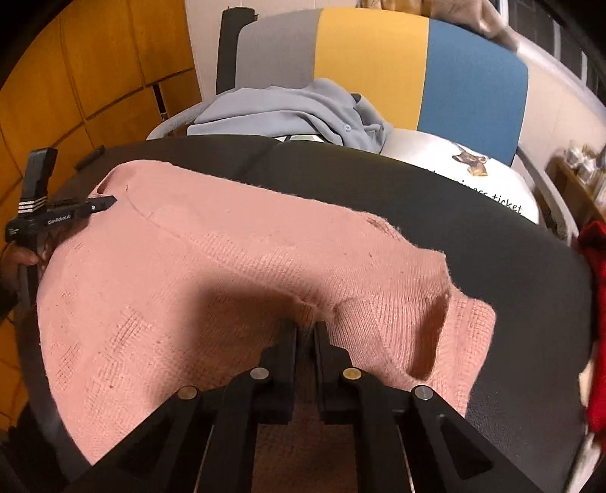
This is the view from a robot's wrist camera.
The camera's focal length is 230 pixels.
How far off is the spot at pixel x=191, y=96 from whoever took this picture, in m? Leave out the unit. 1.036
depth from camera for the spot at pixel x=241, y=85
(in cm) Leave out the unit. 75.8
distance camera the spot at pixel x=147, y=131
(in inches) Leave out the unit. 34.3
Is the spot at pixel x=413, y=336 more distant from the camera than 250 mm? No
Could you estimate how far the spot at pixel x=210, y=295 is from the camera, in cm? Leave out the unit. 14.5
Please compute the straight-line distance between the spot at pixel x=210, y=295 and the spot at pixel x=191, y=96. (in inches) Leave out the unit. 60.0
